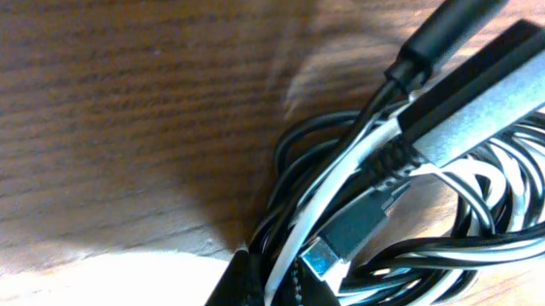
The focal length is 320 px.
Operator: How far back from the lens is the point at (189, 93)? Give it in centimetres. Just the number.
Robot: 7.1
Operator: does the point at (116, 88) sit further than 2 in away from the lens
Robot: yes
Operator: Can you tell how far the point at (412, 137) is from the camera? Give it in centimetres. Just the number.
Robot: 6.7
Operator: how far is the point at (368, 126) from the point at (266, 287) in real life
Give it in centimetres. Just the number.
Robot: 5.0
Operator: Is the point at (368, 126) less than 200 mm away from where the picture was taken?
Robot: yes
